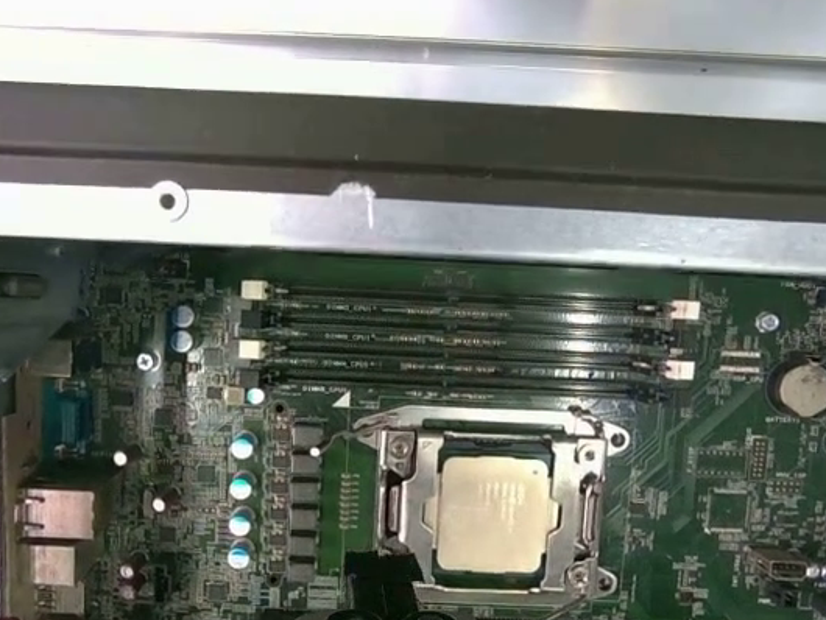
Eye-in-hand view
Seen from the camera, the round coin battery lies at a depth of 0.226 meters.
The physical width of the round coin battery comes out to 0.024 meters.
